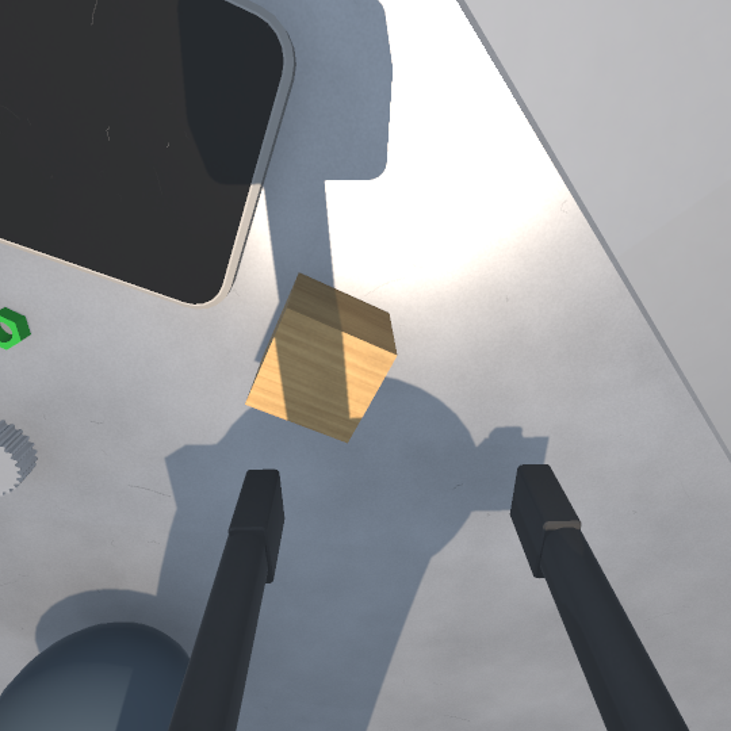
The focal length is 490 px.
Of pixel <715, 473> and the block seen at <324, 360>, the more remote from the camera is pixel <715, 473>.
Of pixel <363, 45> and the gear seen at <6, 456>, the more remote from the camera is the gear seen at <6, 456>.
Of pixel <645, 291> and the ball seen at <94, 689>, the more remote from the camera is pixel <645, 291>.
